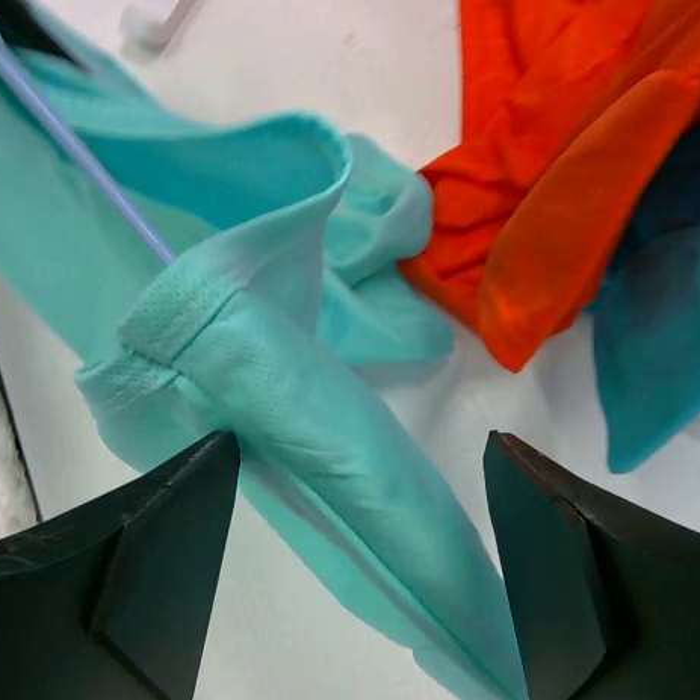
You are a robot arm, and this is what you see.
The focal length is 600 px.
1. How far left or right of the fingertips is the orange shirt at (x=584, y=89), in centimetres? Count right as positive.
+15.9
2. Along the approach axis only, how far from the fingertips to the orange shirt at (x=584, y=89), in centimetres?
34.5
